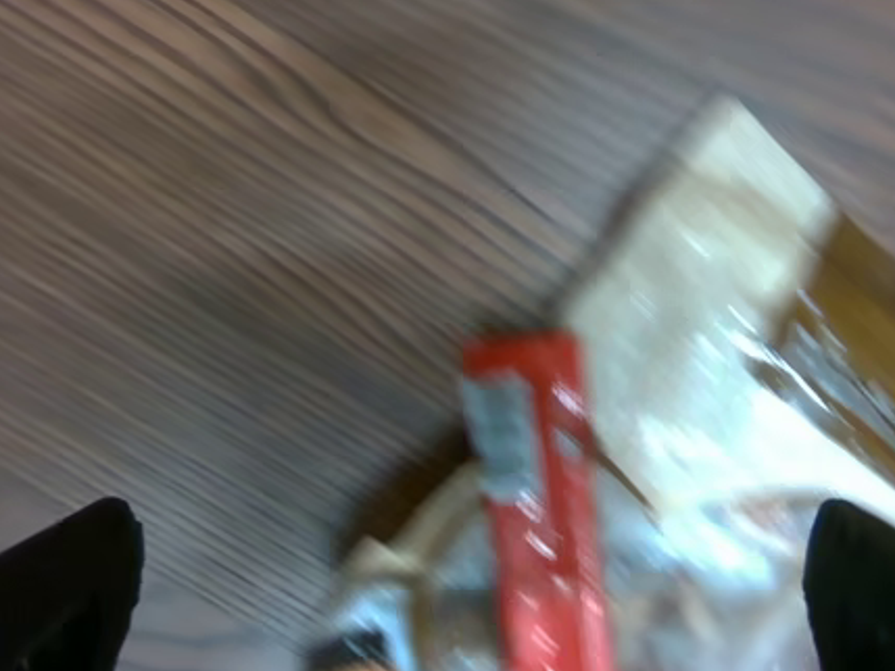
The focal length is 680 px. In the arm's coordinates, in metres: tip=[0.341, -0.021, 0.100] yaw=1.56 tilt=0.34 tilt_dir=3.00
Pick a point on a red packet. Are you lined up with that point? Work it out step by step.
Red packet: at (526, 411)
Where the gripper would land: (446, 369)
Offset right in the picture ≈ 0.021 m
Offset up in the picture ≈ -0.007 m
Picture right, in the arm's axes = (cos(yaw), sin(yaw)) = (cos(1.56), sin(1.56)) = (0.011, 1.000)
Picture up, in the arm's axes = (-sin(yaw), cos(yaw)) = (-1.000, 0.011)
Move = offset right × picture right + offset up × picture up = 0.021 × (0.011, 1.000) + (-0.007) × (-1.000, 0.011) = (0.007, 0.021) m
Goal = tip + move = (0.341, -0.021) + (0.007, 0.021) = (0.348, 0.000) m
Distance to move = √(0.007² + 0.021²) = 0.022 m
Lined up (within 0.02 m)? 0.022 ≥ 0.02, so no
